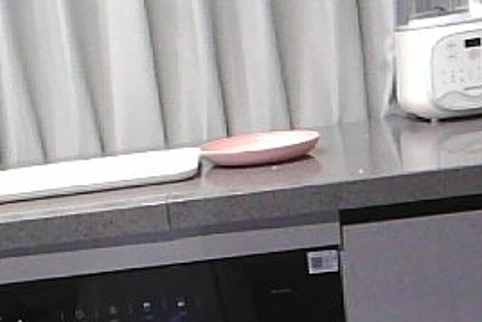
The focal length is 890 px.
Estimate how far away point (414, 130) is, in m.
1.554
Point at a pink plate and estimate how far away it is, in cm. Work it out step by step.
Position in the image: (286, 141)
Opposite edges: (200, 154), (315, 143)
Size in pixels = sqrt((315 - 200)^2 + (154 - 143)^2) = 116 px
Real size ≈ 18.1 cm
Depth = focal length * real size / size in pixels = 890 * 18.1 / 116 = 138.9 cm
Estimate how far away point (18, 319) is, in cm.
124.7
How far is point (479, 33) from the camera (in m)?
1.538
